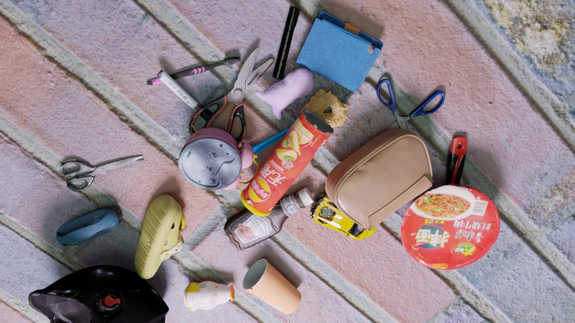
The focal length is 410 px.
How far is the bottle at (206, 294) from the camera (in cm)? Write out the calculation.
Edges: (184, 296), (234, 293)
True span parallel to the image plane ≈ 11.4 cm
Apparent span = √((234 − 184)² + (296 − 293)²) = 50 px
Depth = focal length × true span ÷ apparent span = 410 × 11.4 ÷ 50 = 93.5 cm
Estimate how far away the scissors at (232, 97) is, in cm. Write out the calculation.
Edges: (191, 137), (273, 58)
True span parallel to the image plane ≈ 21.9 cm
Apparent span = √((273 − 191)² + (137 − 58)²) = 114 px
Depth = focal length × true span ÷ apparent span = 410 × 21.9 ÷ 114 = 78.8 cm
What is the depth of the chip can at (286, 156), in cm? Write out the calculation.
Edges: (320, 116), (249, 210)
True span parallel to the image plane ≈ 22.3 cm
Apparent span = √((320 − 249)² + (210 − 116)²) = 118 px
Depth = focal length × true span ÷ apparent span = 410 × 22.3 ÷ 118 = 77.5 cm
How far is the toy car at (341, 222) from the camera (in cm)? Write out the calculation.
Edges: (314, 201), (369, 237)
True span parallel to the image plane ≈ 13.9 cm
Apparent span = √((369 − 314)² + (237 − 201)²) = 66 px
Depth = focal length × true span ÷ apparent span = 410 × 13.9 ÷ 66 = 86.3 cm
